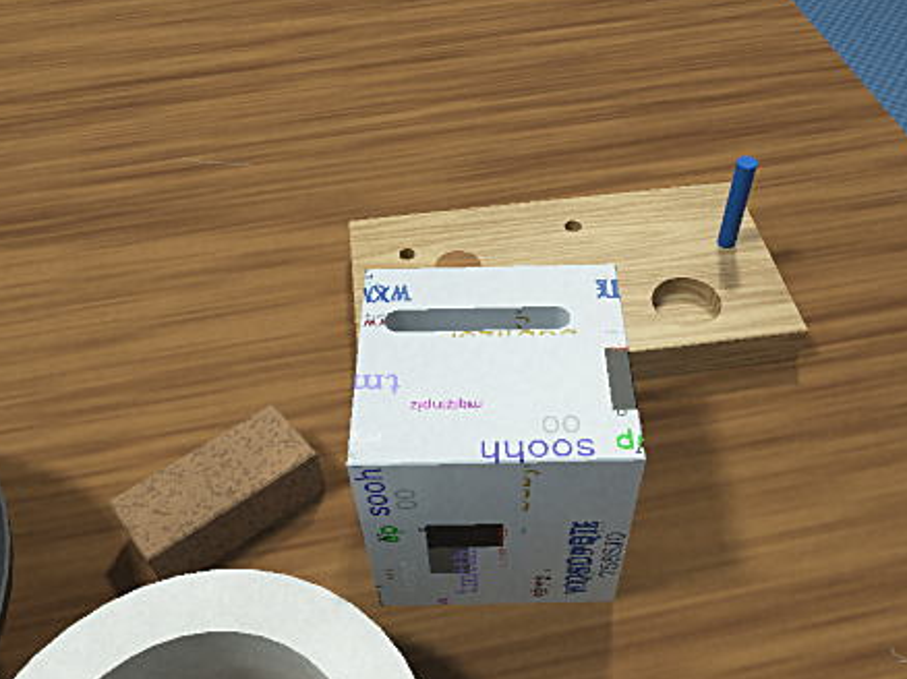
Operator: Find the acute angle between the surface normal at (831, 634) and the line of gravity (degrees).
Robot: ~0 degrees
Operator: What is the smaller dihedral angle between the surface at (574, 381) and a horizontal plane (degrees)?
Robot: ~0 degrees
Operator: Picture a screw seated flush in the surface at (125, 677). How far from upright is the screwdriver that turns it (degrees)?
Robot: ~90 degrees
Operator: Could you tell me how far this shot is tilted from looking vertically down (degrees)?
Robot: ~42 degrees
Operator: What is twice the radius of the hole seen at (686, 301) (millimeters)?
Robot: ~26 millimeters
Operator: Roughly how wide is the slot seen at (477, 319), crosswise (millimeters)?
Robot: ~9 millimeters
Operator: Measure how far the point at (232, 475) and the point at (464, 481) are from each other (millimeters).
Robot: ~95 millimeters
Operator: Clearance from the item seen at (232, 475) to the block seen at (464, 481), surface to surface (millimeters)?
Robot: ~21 millimeters
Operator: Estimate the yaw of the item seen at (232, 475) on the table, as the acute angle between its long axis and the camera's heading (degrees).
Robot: ~54 degrees
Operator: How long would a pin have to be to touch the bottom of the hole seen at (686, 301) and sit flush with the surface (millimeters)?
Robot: ~8 millimeters
